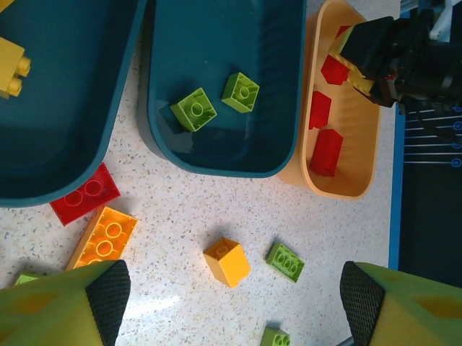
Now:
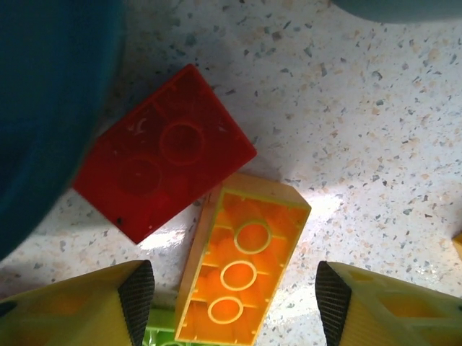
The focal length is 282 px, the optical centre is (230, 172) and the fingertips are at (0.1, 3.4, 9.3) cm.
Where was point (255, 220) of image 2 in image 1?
[115, 222]
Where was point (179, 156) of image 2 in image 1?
[91, 192]
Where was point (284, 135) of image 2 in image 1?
[131, 195]
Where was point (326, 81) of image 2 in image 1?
[149, 176]
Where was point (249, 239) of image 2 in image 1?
[111, 231]
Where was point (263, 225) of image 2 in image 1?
[119, 225]
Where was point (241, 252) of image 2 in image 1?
[107, 236]
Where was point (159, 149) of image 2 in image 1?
[84, 188]
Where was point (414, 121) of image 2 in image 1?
[183, 197]
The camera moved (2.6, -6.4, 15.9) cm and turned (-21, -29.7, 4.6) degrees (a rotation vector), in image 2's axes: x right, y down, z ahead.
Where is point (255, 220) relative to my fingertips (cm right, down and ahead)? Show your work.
Same point in image 1: (115, 222)
Lens distortion: small
With the camera's turn undone = (115, 222) rotated by (21, 29.7, -4.6) degrees = (269, 118)
Parallax in y = 118 − 220 = -102 px
Pixels from centre = 118 − 172 = -54 px
Depth = (focal length × move down − pixels from centre × move ahead) / parallax = (282 × (-6.4) − (-54) × 15.9) / (-102) = (-1804.8 − (-858.6)) / (-102) = -946.2 / (-102) = 9.3 cm
Right of the camera = (x − centre x) × depth / focal length = (255 − 230) × 9.3 / 282 = 0.8 cm
Down from the camera = (y − centre y) × depth / focal length = (220 − 172) × 9.3 / 282 = 1.6 cm
From the fingertips = (right, down, depth) − fingertips = (0.8, 1.6, 9.3) − (0.1, 3.4, 9.3) = (0.7, -1.8, 0.0) cm
Between the fingers? maybe
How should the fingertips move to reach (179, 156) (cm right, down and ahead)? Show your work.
Same point in image 1: (91, 192)
Lens distortion: small
With the camera's turn undone = (91, 192) rotated by (21, 29.7, -4.6) degrees = (244, 92)
Parallax in x = 244 − 179 = 65 px
Pixels from centre = 244 − 230 = 14 px
Depth = (focal length × move right − pixels from centre × move ahead) / parallax = (282 × 2.6 − 14 × 15.9) / 65 = (733.2 − 222.6) / 65 = 510.6 / 65 = 7.9 cm
Right of the camera = (x − centre x) × depth / focal length = (179 − 230) × 7.9 / 282 = -1.4 cm
Down from the camera = (y − centre y) × depth / focal length = (156 − 172) × 7.9 / 282 = -0.4 cm
From the fingertips = (right, down, depth) − fingertips = (-1.4, -0.4, 7.9) − (0.1, 3.4, 9.3) = (-1.5, -3.8, -1.4) cm
Between the fingers? no
